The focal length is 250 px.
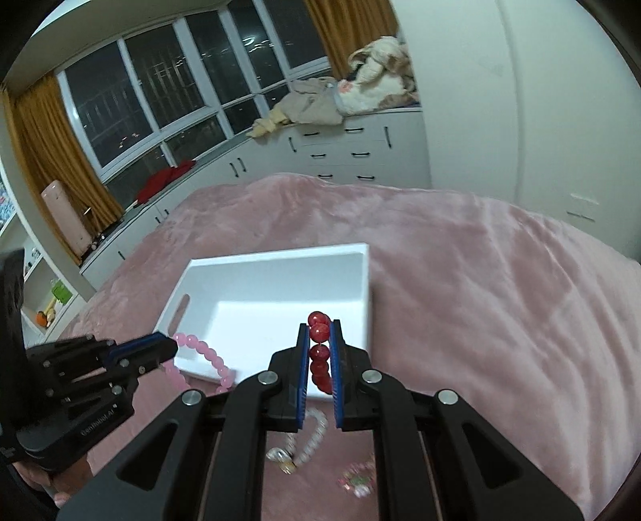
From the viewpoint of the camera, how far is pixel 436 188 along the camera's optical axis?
948 mm

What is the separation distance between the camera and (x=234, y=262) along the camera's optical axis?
0.341 meters

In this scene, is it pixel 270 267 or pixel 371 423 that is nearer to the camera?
pixel 371 423

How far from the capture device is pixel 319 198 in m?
0.609

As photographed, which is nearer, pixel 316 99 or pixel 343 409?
pixel 343 409

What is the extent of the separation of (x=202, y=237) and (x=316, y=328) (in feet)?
1.725

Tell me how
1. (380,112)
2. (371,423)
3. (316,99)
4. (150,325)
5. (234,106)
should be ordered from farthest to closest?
(234,106), (316,99), (380,112), (150,325), (371,423)

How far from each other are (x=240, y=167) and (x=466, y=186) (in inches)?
62.79

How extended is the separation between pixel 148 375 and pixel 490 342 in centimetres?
53.4

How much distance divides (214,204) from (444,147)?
2.930ft

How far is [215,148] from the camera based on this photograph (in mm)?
2019

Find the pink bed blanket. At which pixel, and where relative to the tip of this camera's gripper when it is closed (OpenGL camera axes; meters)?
(480,280), offset (0.213, 0.017, -0.150)

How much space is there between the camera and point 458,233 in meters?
0.356

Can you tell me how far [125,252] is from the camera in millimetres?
1234

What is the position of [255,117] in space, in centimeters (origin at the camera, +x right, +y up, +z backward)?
(-73.8, 166.2, -232.8)

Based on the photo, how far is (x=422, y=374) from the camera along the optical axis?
0.795ft

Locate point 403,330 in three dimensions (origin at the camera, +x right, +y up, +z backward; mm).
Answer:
(103, -81, -290)

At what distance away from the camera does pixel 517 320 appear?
224 millimetres

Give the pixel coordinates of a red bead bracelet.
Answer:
(319, 352)
